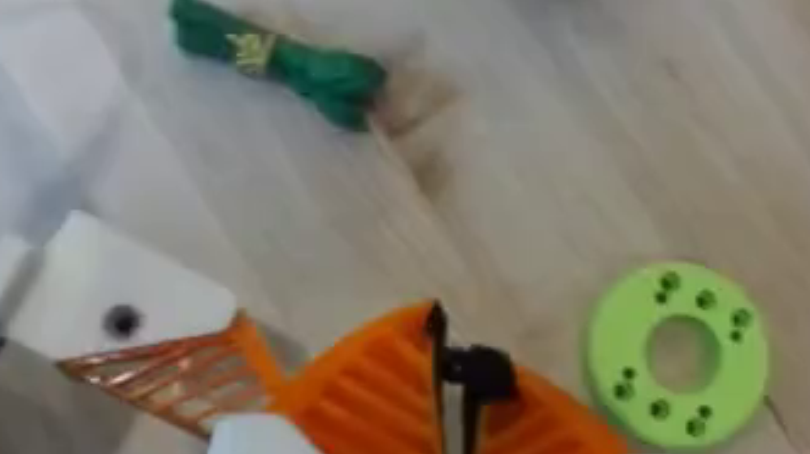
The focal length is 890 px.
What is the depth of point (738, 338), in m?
0.427
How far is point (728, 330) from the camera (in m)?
0.423
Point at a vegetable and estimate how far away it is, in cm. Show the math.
Location: (272, 57)
Edges: (171, 28), (376, 99)
Span in the image = √((376 − 171)² + (99 − 28)²) = 217 px
Physical span ≈ 9.9 cm
Distance from the camera = focal length × physical span / span in the image = 890 × 9.9 / 217 = 40.6 cm
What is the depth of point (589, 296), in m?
0.438
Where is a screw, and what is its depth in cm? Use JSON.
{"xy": [476, 377], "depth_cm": 18.1}
